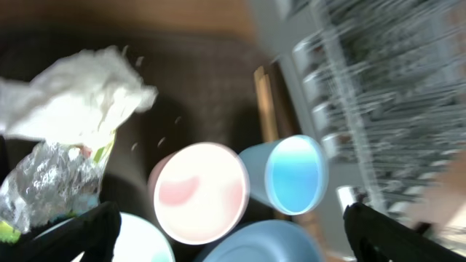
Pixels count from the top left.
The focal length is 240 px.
Teleop here — fingers closer to the pink cup at (201, 192) or the light-blue cup at (285, 163)?
the pink cup
